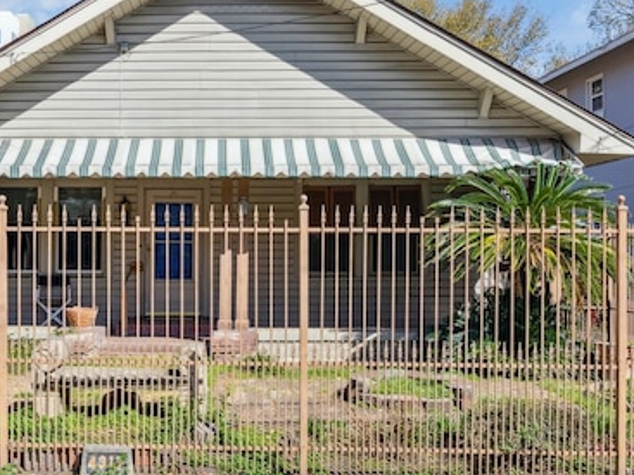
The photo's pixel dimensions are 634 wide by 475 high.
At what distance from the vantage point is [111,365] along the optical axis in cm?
651

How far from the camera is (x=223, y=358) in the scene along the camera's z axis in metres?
9.67

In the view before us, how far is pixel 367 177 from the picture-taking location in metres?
10.6

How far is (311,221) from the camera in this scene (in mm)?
12974

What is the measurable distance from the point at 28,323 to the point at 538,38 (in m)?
29.3

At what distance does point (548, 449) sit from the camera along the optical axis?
255 inches

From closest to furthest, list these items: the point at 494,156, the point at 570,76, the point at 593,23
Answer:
the point at 494,156
the point at 570,76
the point at 593,23

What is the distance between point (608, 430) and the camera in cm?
676

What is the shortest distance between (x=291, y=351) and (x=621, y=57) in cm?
1360

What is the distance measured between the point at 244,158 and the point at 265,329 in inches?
118

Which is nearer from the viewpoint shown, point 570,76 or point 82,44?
point 82,44

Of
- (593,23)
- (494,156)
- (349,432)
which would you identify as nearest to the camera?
(349,432)

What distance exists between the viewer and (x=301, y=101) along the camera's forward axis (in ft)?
38.3

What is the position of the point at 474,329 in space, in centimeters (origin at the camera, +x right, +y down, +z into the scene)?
(223, 132, 1058)

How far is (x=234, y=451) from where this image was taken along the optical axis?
6238mm

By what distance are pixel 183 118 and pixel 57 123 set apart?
2043 millimetres

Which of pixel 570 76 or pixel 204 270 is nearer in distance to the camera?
pixel 204 270

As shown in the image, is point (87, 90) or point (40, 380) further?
point (87, 90)

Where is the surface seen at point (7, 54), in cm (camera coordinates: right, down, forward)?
(-463, -275, 1037)

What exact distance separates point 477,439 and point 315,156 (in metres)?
5.58

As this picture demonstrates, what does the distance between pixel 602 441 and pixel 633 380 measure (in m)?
2.34

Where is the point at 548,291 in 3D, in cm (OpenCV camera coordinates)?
(302, 71, 982)

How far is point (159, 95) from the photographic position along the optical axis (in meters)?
11.5
